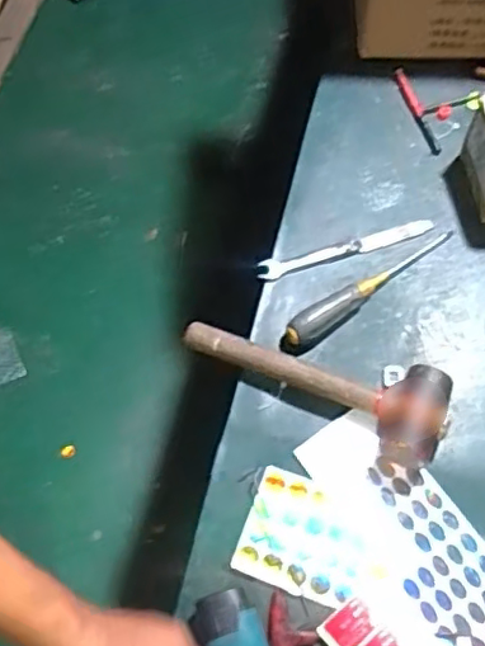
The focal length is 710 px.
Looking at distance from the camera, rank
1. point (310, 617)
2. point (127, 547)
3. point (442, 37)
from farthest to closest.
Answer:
point (127, 547) > point (442, 37) > point (310, 617)

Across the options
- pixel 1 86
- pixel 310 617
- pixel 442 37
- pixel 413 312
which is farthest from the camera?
pixel 1 86

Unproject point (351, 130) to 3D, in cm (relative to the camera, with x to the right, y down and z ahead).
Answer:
(13.4, -23.3, 88.0)

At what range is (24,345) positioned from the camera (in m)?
1.54

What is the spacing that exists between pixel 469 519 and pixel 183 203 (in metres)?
1.16

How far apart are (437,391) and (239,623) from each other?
0.30 metres

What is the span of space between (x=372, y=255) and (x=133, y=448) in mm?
805

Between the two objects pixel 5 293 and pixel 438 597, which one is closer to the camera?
pixel 438 597

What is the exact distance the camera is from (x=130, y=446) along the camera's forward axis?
144.3 cm

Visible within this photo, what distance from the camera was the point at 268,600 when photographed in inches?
25.32

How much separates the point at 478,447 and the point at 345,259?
252mm

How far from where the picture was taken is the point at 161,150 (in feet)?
5.79

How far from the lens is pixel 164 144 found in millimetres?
1776

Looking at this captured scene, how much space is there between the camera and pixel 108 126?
5.954ft

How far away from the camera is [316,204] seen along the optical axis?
83.3 cm

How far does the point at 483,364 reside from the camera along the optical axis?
0.75m

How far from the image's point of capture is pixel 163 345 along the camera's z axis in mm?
1529

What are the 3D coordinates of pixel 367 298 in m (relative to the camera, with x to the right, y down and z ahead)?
(0.138, -0.025, 0.775)

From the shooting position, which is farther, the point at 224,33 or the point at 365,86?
the point at 224,33

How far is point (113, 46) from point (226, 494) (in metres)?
1.51

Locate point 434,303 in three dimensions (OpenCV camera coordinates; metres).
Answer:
(0.214, -0.019, 0.778)

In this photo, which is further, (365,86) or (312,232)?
(365,86)

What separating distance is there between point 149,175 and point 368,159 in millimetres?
950
